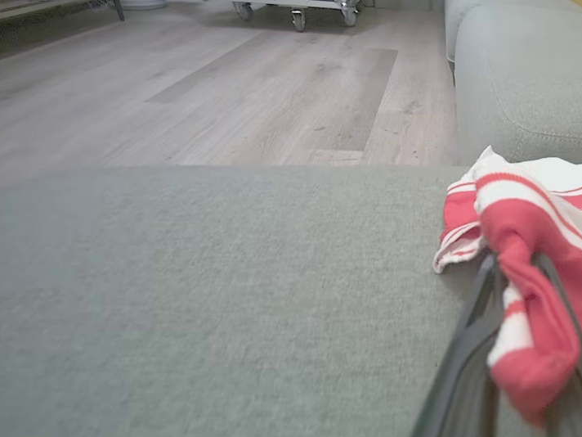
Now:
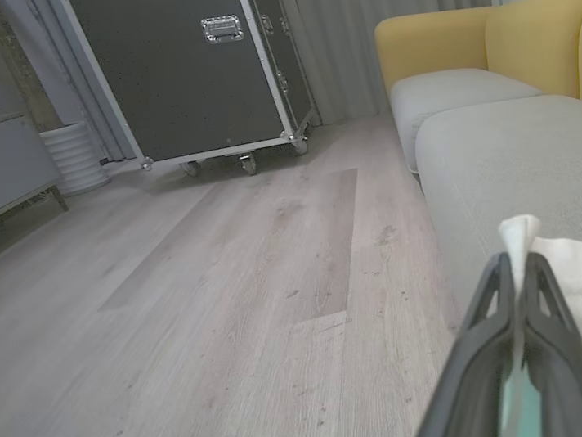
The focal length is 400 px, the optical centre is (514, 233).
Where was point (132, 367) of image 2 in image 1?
[172, 146]
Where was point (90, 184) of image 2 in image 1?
[147, 3]
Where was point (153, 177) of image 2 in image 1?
[206, 11]
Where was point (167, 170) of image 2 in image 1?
[221, 8]
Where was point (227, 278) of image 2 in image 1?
[264, 104]
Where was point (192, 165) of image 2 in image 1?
[246, 9]
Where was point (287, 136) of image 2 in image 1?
[340, 1]
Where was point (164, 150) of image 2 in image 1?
out of view
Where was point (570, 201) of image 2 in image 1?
[574, 71]
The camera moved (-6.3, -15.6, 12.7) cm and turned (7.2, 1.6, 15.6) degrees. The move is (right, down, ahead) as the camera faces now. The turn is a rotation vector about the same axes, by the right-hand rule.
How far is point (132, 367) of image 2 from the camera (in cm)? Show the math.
In image 1: (172, 146)
Lens distortion: too large to triangulate
Estimated depth ≈ 87.4 cm
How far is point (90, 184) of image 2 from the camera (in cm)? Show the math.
In image 1: (147, 3)
Lens distortion: too large to triangulate
Estimated depth ≈ 214.3 cm
